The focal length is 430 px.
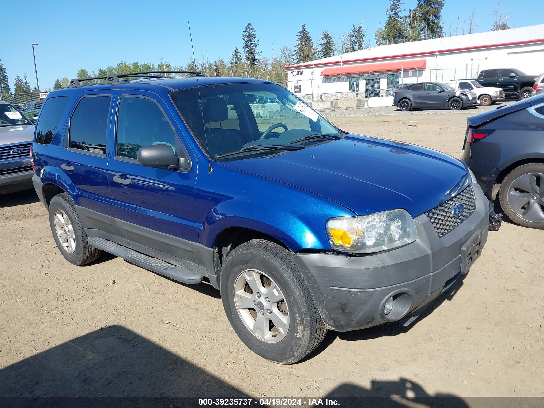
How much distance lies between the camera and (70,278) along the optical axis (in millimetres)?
4816

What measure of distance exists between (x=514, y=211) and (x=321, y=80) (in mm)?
43437

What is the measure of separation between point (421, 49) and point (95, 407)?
154ft

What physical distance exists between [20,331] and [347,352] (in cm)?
284

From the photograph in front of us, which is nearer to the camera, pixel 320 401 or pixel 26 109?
pixel 320 401

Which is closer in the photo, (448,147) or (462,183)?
(462,183)

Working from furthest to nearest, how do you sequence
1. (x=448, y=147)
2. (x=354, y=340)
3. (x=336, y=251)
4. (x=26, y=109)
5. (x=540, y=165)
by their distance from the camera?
(x=26, y=109)
(x=448, y=147)
(x=540, y=165)
(x=354, y=340)
(x=336, y=251)

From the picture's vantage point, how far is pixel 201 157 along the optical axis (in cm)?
330

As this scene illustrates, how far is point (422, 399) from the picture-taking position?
2.63 meters

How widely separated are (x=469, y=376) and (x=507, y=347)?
1.52ft

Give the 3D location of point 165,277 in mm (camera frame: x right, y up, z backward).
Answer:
(-1148, -798, -4660)

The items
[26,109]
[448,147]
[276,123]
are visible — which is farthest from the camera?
[26,109]

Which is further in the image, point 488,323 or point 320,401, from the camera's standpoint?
point 488,323

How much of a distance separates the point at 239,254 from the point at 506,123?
12.8 ft

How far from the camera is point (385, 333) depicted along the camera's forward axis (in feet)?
11.0

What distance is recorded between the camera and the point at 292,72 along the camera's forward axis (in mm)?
49062

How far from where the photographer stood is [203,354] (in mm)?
3248

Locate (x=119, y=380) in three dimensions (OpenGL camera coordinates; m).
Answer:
(-1.08, -1.25, -3.04)

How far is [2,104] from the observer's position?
9555 millimetres

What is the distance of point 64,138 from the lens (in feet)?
15.6

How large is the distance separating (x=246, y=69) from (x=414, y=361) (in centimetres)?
5140

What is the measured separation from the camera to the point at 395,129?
15320 mm

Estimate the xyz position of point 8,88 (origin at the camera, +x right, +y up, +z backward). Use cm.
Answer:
(-2995, 1310, -4891)
